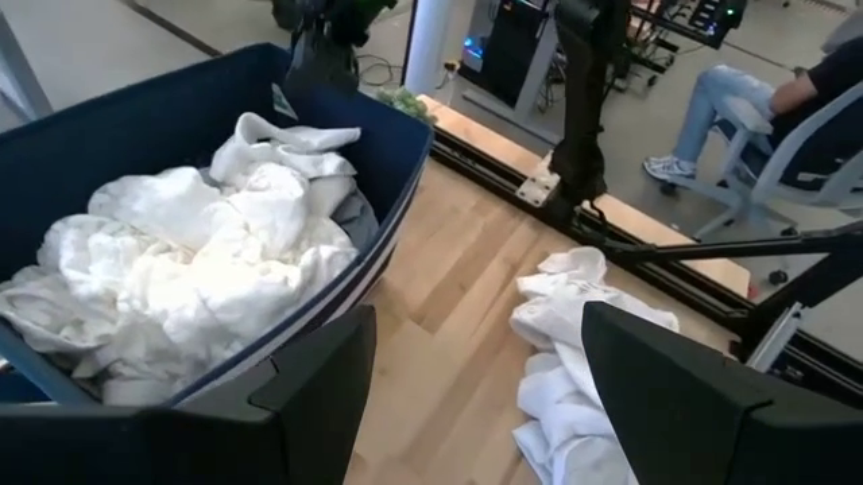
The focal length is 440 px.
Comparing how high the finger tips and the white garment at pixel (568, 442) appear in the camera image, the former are higher.
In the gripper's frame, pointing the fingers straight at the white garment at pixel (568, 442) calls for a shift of 13.7 cm right and 31.5 cm down.
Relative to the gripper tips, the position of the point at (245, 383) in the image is lower.
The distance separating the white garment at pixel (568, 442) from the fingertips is 44.6 cm.
